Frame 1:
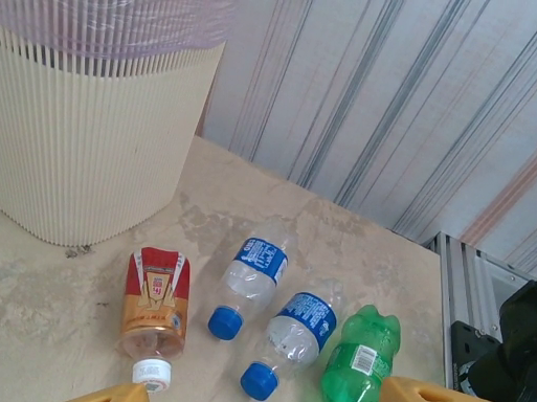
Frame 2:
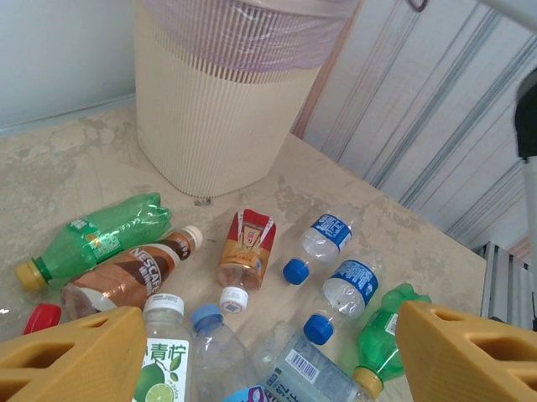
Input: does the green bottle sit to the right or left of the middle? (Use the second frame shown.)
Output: left
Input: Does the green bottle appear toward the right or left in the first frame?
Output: right
